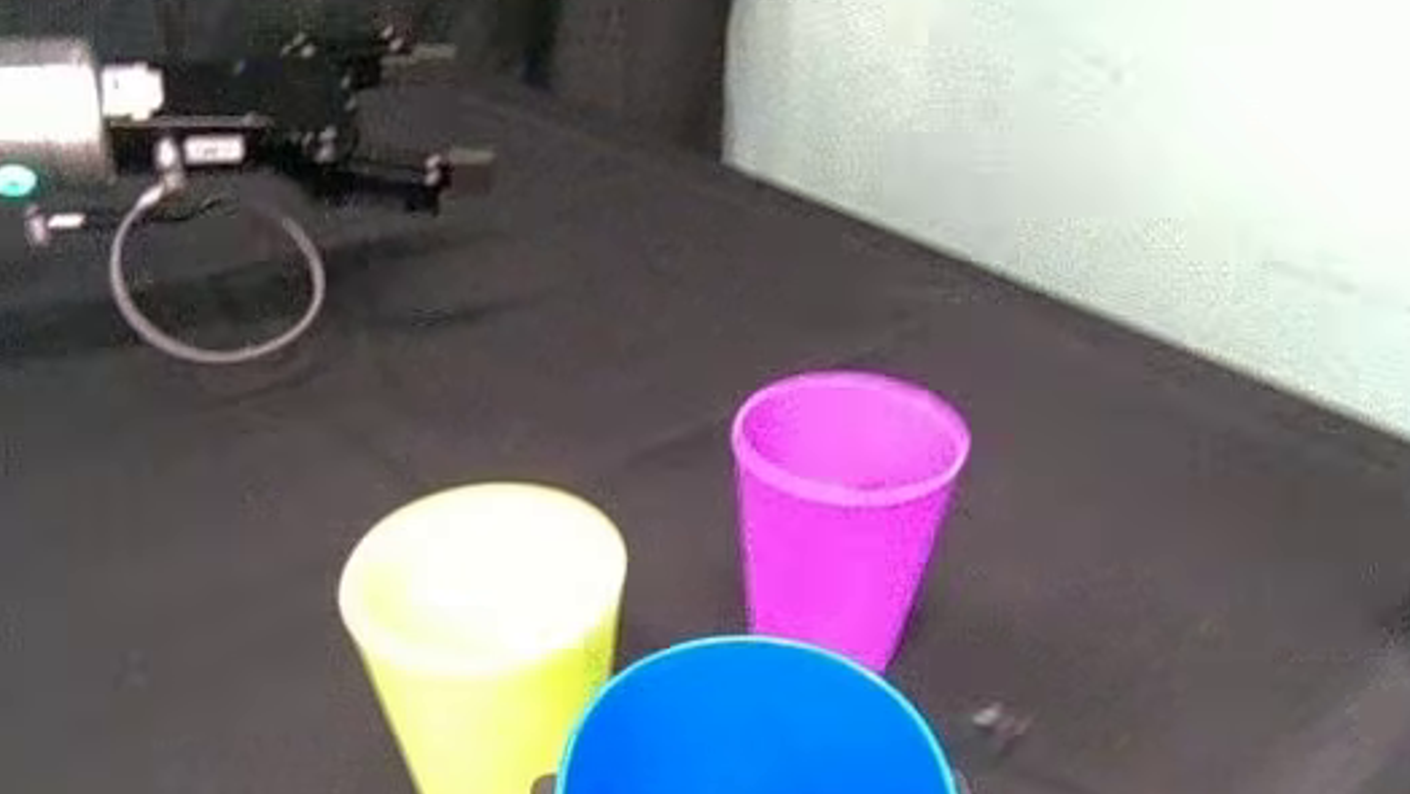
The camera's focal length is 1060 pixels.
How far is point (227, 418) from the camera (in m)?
0.445
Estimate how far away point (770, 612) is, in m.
0.311
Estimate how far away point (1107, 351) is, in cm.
50.7
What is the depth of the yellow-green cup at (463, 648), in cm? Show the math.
True size ≈ 7.4 cm
Edge pixels: (406, 766), (542, 487)
Size in pixels = sqrt((542 - 406)^2 + (766 - 487)^2) = 310 px
Distance = focal length * true size / size in pixels = 1060 * 7.4 / 310 = 25.3 cm
